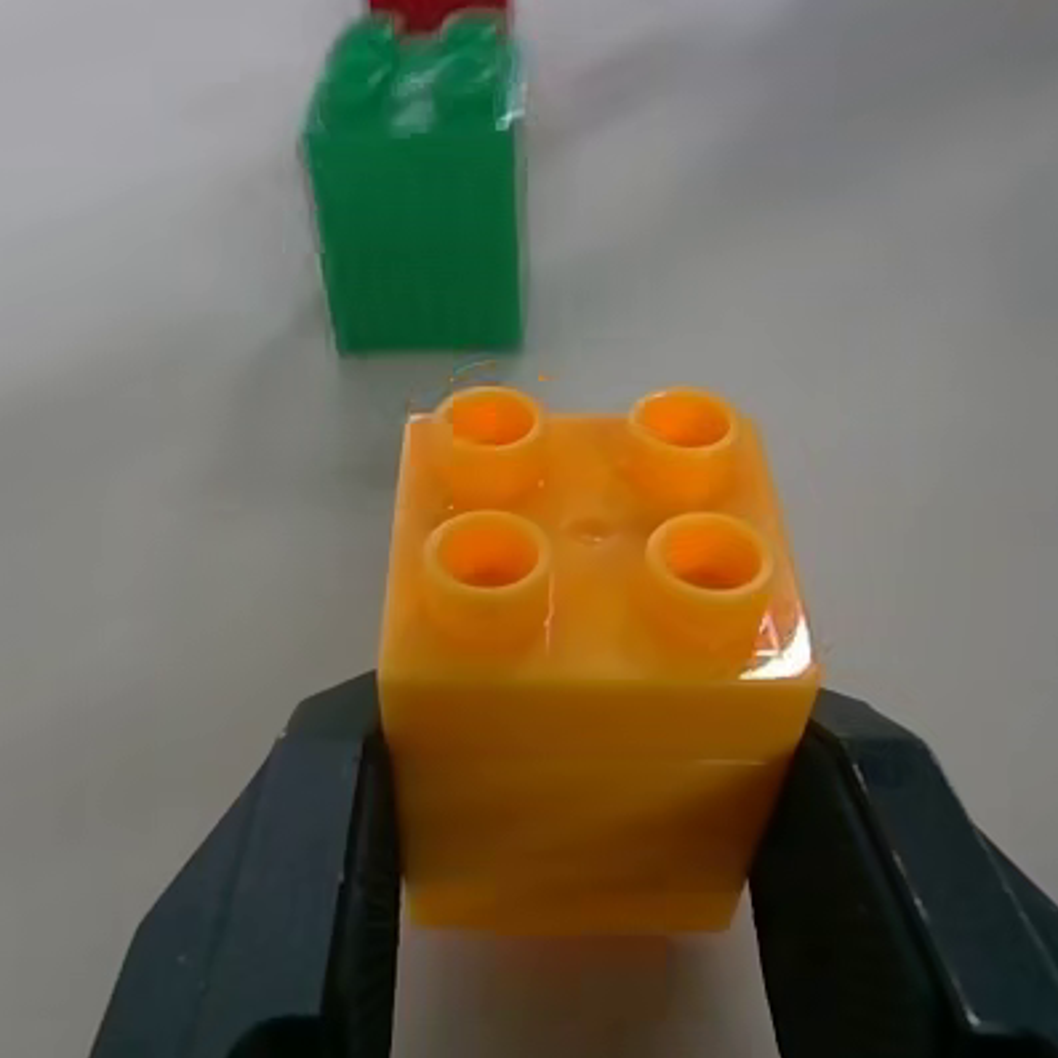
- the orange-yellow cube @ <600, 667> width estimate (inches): 1.2
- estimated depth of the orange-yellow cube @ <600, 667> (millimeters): 76
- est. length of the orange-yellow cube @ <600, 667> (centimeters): 4.8
